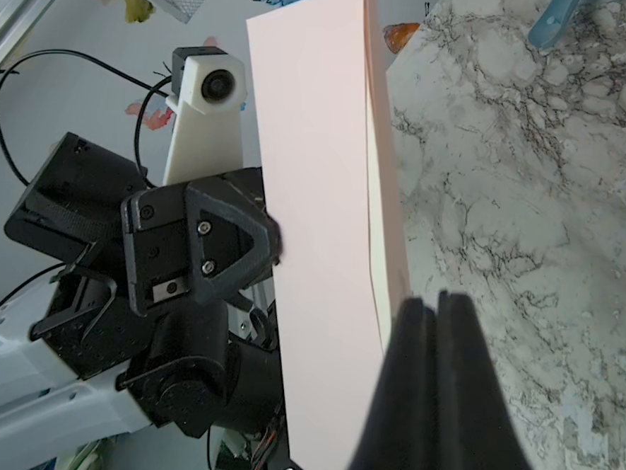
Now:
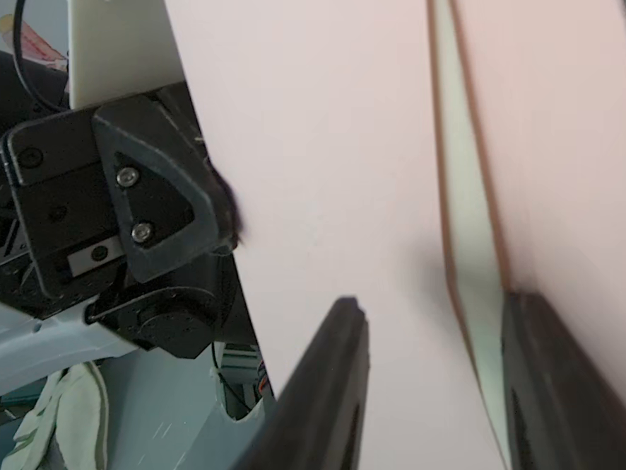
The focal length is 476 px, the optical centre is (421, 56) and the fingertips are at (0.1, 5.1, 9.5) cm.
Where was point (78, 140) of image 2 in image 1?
[174, 203]
